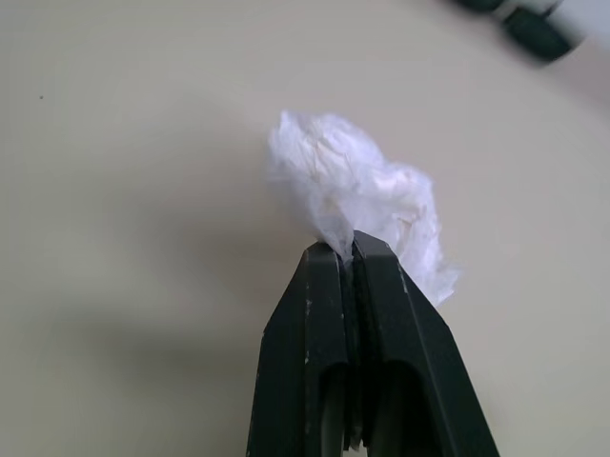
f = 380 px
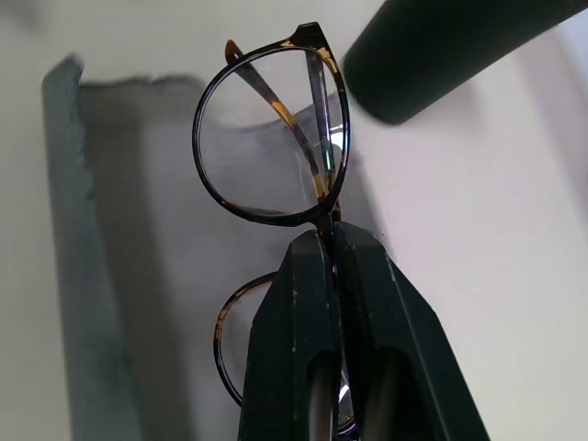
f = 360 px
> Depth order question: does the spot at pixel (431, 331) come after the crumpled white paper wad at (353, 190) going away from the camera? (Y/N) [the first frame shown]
N
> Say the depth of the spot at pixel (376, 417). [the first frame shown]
61 mm
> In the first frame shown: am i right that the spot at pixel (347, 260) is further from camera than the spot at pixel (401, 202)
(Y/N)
N
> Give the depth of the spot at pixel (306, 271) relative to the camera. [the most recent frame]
71 mm
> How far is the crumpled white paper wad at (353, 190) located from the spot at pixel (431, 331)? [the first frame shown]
47 mm
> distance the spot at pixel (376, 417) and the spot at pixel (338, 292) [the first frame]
21 mm
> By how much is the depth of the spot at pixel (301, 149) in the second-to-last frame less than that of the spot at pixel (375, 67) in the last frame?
104 mm
